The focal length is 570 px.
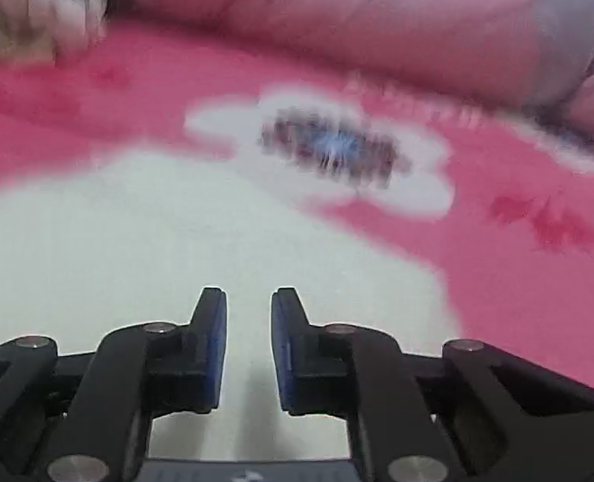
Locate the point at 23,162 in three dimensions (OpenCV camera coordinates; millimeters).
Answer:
(-189, -51, 367)

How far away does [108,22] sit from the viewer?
682 millimetres

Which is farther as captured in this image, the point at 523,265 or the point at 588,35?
the point at 588,35

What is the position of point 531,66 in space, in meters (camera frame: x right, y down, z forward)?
(0.305, -0.214, 0.677)

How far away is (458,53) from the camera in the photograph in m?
0.663

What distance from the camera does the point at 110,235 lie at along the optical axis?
0.229 metres

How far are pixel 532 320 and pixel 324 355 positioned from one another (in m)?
0.303

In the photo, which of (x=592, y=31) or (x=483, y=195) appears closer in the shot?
(x=483, y=195)

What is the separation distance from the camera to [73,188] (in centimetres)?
25.6

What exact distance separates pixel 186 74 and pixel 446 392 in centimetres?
56.0

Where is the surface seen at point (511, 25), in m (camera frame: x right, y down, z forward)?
(0.269, -0.256, 0.644)

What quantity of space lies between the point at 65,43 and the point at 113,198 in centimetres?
37.1

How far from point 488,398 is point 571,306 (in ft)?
1.170

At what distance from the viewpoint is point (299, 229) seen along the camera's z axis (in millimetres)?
279

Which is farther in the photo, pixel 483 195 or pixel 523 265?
pixel 483 195

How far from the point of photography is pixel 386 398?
77mm

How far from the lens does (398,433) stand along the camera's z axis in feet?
0.228

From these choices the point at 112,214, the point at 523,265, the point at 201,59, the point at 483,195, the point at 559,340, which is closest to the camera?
the point at 112,214

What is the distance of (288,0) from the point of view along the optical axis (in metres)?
0.643

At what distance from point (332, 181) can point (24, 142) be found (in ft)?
0.795

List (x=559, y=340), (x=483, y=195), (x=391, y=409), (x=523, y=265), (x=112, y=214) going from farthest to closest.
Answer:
(x=483, y=195), (x=523, y=265), (x=559, y=340), (x=112, y=214), (x=391, y=409)

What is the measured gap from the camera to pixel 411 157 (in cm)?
53.9

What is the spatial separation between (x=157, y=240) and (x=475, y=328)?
0.668 ft
